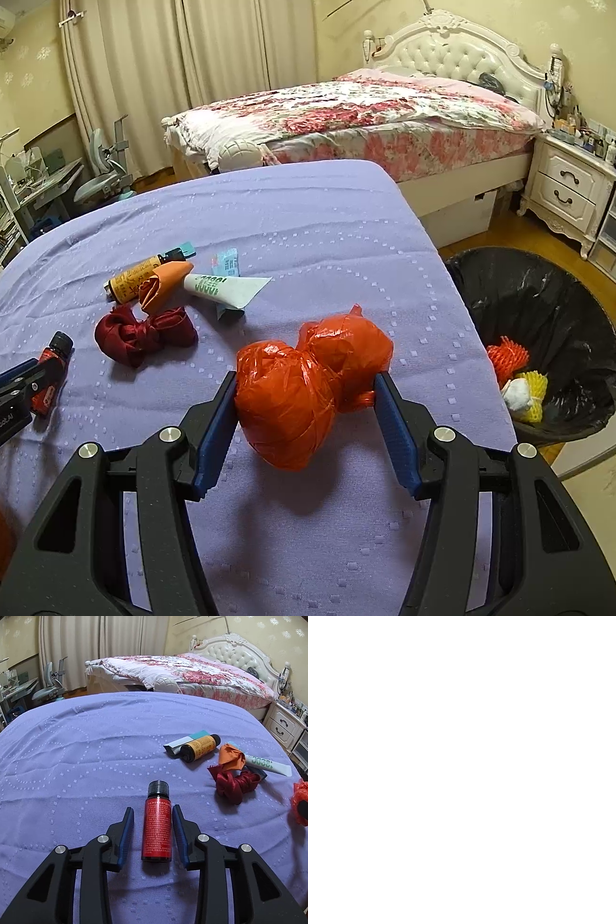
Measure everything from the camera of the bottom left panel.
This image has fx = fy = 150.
The orange wrapper near (231, 758) sits 15 centimetres from the camera.
Width-wise, the small red bottle near (156, 825) comes in at 2 centimetres.
The straight-line distance between the white tube near (266, 765) and the dark red ribbon near (236, 783) is 7 centimetres.
Looking at the orange-label bottle near (199, 747) and the dark red ribbon near (236, 783), the one further back is the orange-label bottle.
